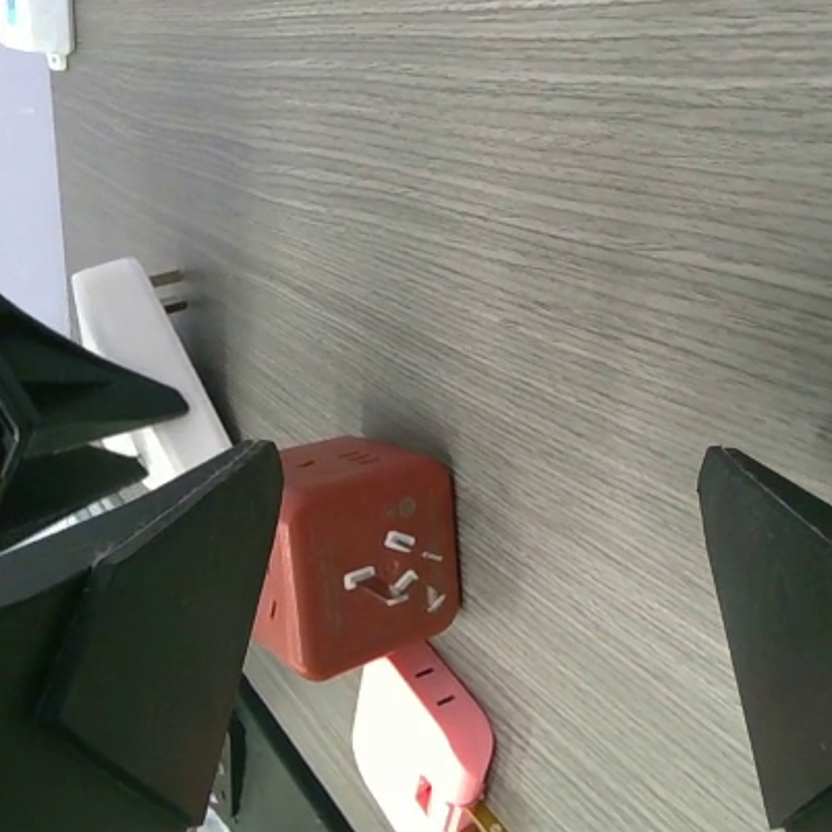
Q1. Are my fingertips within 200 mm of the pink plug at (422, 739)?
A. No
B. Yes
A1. B. Yes

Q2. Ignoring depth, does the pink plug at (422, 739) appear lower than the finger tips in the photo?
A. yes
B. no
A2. A. yes

